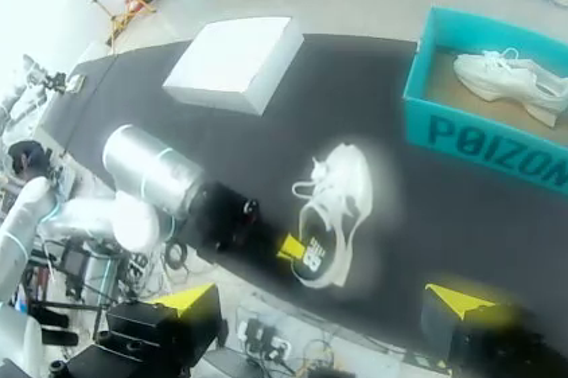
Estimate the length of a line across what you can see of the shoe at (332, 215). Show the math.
Real size ≈ 25.6 cm
Endpoints: (332, 152), (332, 283)
Size in the image = 283 − 152 = 131 px
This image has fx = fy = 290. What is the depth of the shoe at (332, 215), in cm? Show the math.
Depth = focal length × real size / size in the image = 290 × 25.6 / 131 = 56.7 cm
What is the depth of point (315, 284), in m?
0.47
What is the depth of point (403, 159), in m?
0.58
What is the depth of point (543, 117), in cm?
48.5
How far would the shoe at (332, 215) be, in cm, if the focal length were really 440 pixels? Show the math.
Depth = focal length × real size / size in the image = 440 × 25.6 / 131 = 86.0 cm
